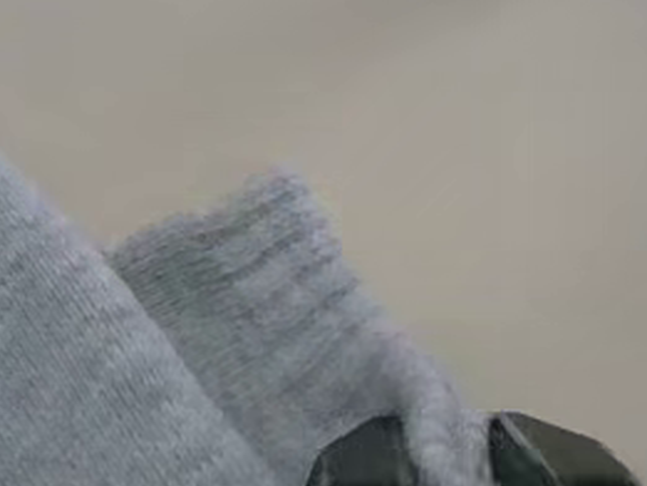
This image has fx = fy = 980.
point (350, 397) depth from viewpoint (cm):
9
point (397, 355) z-depth (cm):
9
camera range to point (325, 43) (cm):
13
depth at point (117, 306) (cm):
10
point (254, 472) depth estimate (cm):
9
point (43, 415) camera range (cm):
9
point (395, 316) z distance from camera (cm):
11
